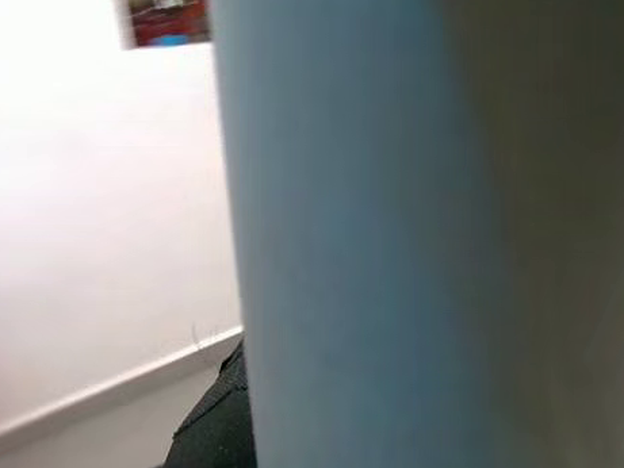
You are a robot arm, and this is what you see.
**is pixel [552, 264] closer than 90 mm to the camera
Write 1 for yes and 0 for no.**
1

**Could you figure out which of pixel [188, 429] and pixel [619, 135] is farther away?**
pixel [188, 429]

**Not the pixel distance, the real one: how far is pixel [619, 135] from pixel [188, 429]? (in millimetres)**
approx. 65 mm

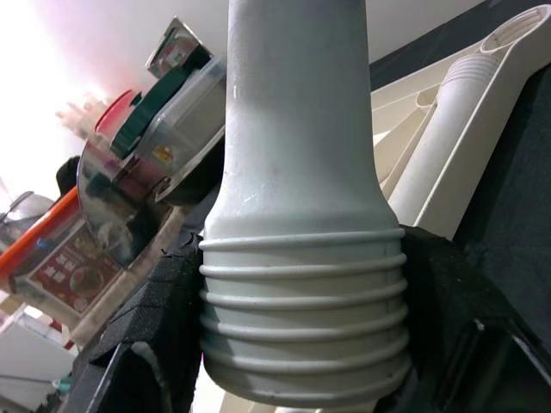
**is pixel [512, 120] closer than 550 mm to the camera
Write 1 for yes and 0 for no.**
1

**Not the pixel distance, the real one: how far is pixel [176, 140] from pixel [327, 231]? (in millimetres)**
approx. 893 mm

